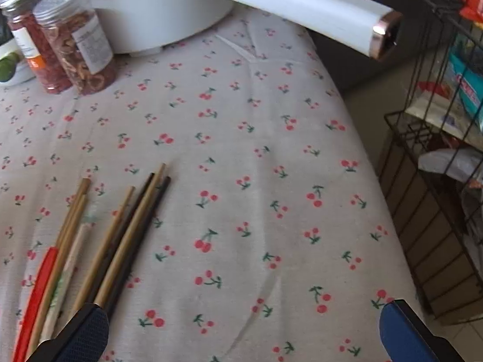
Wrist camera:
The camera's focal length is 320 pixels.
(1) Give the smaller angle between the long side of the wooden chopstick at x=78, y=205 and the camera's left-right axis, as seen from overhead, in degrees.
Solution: 81
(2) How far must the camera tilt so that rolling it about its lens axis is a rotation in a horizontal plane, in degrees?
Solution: 35
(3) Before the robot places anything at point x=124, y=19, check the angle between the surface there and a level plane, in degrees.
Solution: 85
